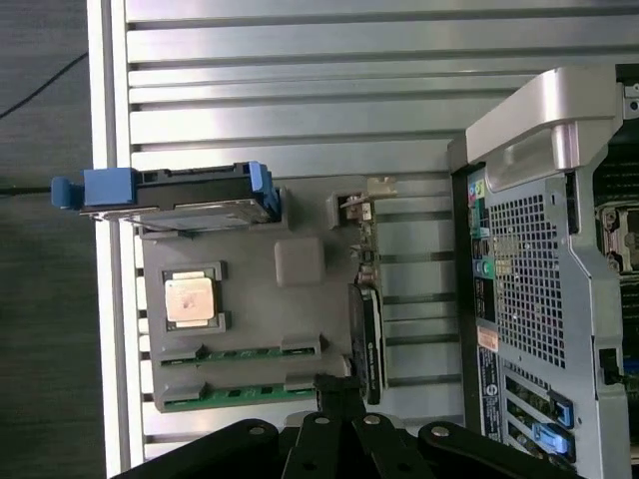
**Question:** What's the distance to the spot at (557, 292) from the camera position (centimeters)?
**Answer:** 24.4 cm.

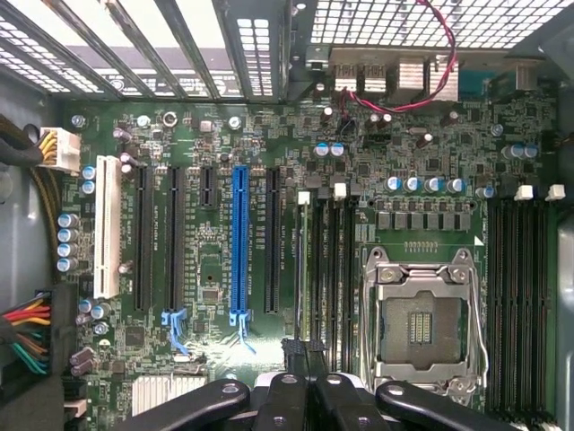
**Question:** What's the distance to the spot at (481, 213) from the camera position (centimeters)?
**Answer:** 22.9 cm.

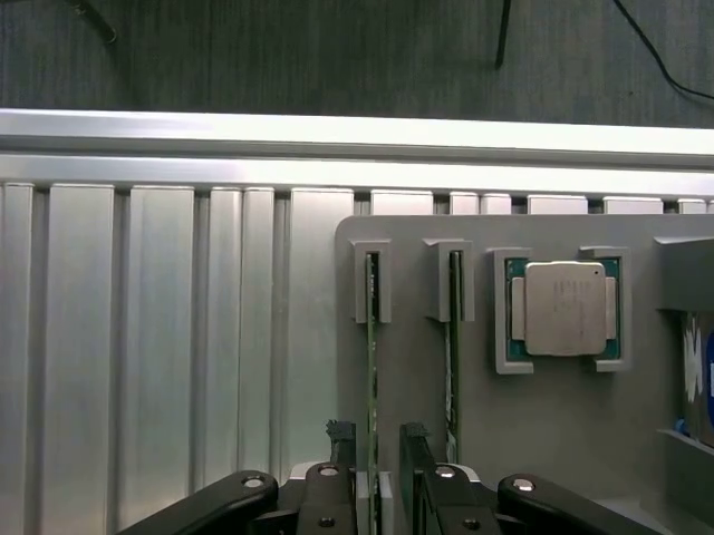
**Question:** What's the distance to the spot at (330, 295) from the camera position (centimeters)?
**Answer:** 21.6 cm.

